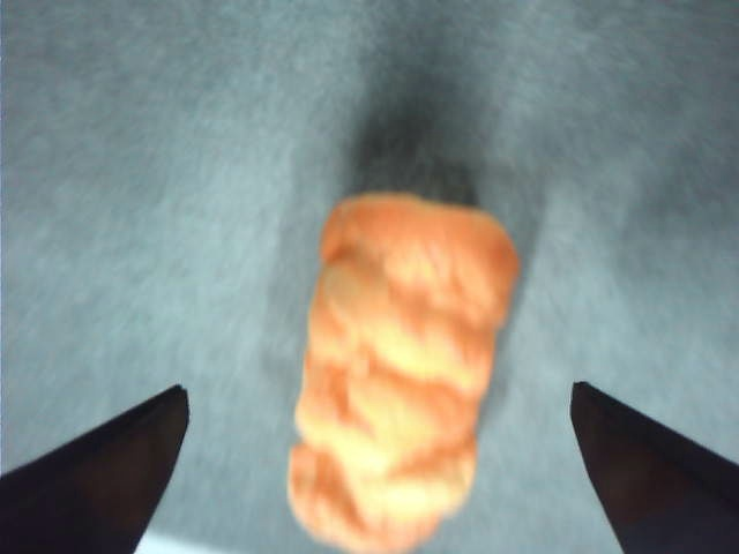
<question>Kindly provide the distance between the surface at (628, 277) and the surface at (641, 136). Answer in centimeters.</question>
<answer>4.4 centimeters.</answer>
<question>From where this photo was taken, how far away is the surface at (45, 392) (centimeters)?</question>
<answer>20.9 centimeters.</answer>
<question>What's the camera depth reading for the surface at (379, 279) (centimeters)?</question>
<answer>13.9 centimeters.</answer>
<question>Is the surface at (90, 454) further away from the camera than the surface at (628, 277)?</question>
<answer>No.</answer>
